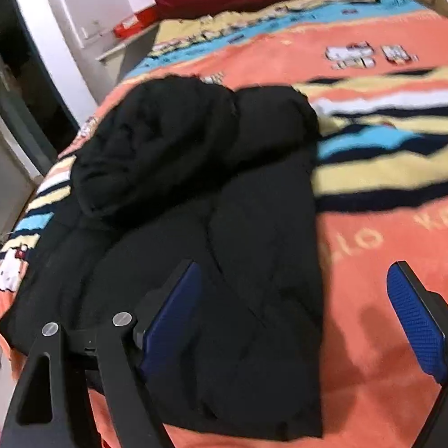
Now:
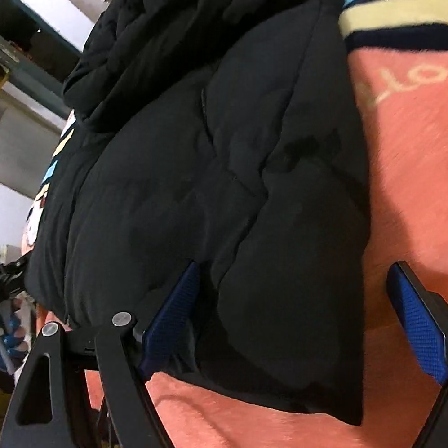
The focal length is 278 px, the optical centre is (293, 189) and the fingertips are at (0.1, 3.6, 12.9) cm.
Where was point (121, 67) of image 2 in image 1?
[139, 181]
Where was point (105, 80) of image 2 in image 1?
[123, 188]
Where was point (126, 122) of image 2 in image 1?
[135, 228]
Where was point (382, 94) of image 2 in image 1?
[336, 255]
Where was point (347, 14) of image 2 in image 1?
[319, 174]
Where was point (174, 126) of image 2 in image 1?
[191, 254]
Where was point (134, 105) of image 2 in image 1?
[141, 213]
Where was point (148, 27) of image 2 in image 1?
[166, 153]
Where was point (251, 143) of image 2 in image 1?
[256, 284]
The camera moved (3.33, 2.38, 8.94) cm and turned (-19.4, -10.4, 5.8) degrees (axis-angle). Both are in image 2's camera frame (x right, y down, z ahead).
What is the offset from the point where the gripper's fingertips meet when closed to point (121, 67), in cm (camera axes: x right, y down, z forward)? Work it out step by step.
Match in image 1: (139, 181)
Lens distortion: too large to triangulate
Depth by eye ≈ 21.0 cm
Right of the camera ≈ -16.5 cm
Down from the camera ≈ -11.7 cm
From the fingertips = (right, down, depth) - fingertips = (-16.5, -11.7, 21.0) - (0.1, 3.6, 12.9) = (-16.6, -15.3, 8.1) cm
Between the fingers? no
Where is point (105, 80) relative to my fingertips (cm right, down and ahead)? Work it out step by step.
Match in image 1: (123, 188)
Lens distortion: too large to triangulate
Depth by eye ≈ 21.0 cm
Right of the camera ≈ -18.4 cm
Down from the camera ≈ -10.7 cm
From the fingertips = (right, down, depth) - fingertips = (-18.4, -10.7, 21.0) - (0.1, 3.6, 12.9) = (-18.5, -14.3, 8.1) cm
Between the fingers? no
